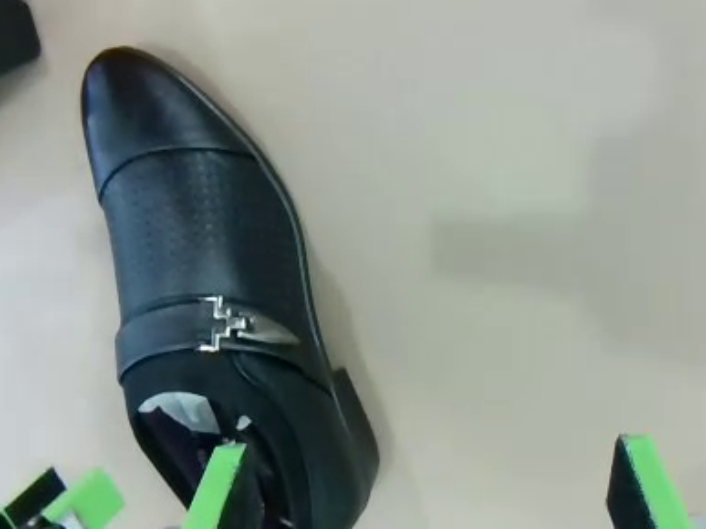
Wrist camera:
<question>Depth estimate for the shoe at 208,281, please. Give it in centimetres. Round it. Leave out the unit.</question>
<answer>28</answer>
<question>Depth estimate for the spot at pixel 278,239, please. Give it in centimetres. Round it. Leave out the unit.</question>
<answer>31</answer>
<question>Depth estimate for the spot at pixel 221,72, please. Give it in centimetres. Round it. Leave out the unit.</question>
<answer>33</answer>
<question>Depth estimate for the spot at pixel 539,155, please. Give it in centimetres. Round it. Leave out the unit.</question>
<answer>29</answer>
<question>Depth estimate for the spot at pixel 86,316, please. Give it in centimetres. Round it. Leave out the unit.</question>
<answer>40</answer>
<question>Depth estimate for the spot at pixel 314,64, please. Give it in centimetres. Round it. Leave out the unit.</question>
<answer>31</answer>
